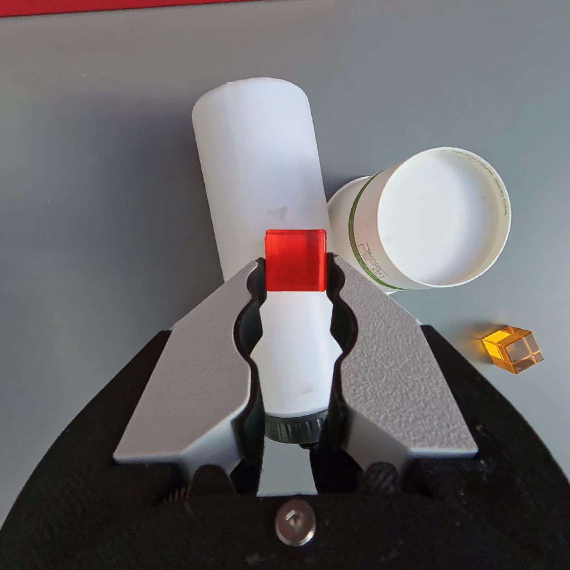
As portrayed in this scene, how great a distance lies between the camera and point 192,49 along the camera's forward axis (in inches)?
9.62

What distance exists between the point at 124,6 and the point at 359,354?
0.942ft

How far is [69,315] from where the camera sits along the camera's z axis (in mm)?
252

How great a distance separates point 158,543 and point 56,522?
2.0cm

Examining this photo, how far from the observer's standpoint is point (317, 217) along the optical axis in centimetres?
18.8

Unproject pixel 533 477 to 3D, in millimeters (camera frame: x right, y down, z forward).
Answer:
(44, 34, 57)

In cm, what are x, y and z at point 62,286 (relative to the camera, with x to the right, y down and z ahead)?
(-16.0, 0.1, 25.1)

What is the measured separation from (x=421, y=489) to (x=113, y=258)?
9.81 inches

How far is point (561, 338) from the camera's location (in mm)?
261

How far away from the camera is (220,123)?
0.184 m

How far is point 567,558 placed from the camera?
0.047 metres

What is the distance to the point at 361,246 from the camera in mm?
173

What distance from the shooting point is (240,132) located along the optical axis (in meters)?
0.182

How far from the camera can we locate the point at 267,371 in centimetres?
19.3

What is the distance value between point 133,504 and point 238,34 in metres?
0.286

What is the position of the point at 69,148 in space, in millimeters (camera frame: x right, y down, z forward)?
(-151, -96, 246)
